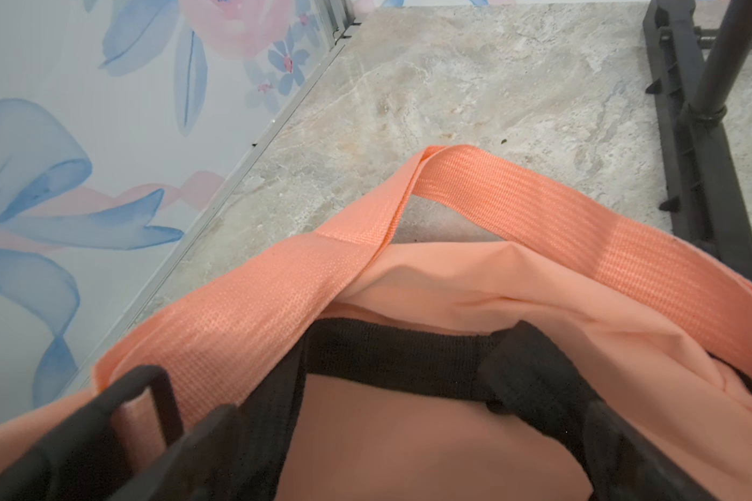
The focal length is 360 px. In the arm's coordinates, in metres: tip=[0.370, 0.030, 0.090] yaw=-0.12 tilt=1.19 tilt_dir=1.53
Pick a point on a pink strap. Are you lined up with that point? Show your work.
Pink strap: pixel (262, 304)
Spot straight below the gripper: (438, 454)
Gap right in the image ≈ -0.058 m
Gap up in the image ≈ 0.039 m
Image right, in the arm's axes = (cos(yaw), sin(yaw)) = (cos(-0.12), sin(-0.12)) = (0.993, -0.120)
Image up, in the arm's axes = (-sin(yaw), cos(yaw)) = (0.120, 0.993)
Move = gap right × image right + gap up × image up = -0.058 × (0.993, -0.120) + 0.039 × (0.120, 0.993) = (-0.053, 0.046) m
Goal = tip + move = (0.370, 0.030) + (-0.053, 0.046) = (0.317, 0.076) m
Distance to move = √((-0.053)² + 0.046²) = 0.070 m
Lined up (within 0.02 m)? 0.070 ≥ 0.02, so no
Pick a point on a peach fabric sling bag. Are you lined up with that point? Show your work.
Peach fabric sling bag: pixel (652, 319)
Spot straight below the gripper: (438, 454)
Gap right in the image ≈ 0.079 m
Gap up in the image ≈ 0.031 m
Image right, in the arm's axes = (cos(yaw), sin(yaw)) = (cos(-0.12), sin(-0.12)) = (0.993, -0.120)
Image up, in the arm's axes = (-sin(yaw), cos(yaw)) = (0.120, 0.993)
Move = gap right × image right + gap up × image up = 0.079 × (0.993, -0.120) + 0.031 × (0.120, 0.993) = (0.082, 0.021) m
Goal = tip + move = (0.370, 0.030) + (0.082, 0.021) = (0.452, 0.051) m
Distance to move = √(0.082² + 0.021²) = 0.085 m
Lined up (within 0.02 m)? 0.085 ≥ 0.02, so no
